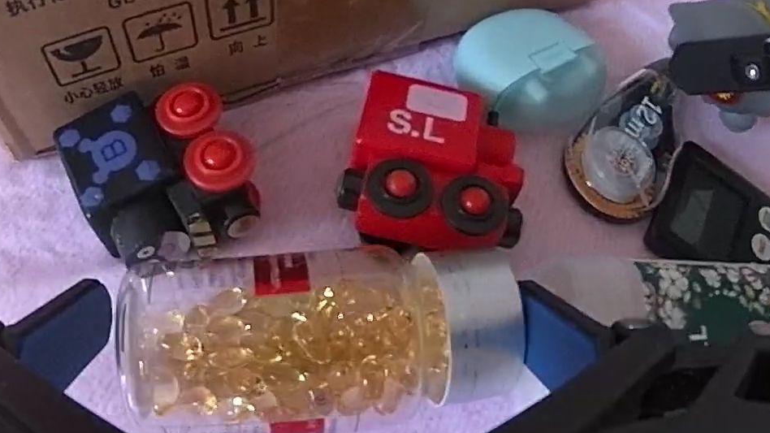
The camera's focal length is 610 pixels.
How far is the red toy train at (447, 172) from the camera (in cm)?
17.6
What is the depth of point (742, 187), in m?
0.185
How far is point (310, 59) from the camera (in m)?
0.204
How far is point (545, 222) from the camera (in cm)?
18.7
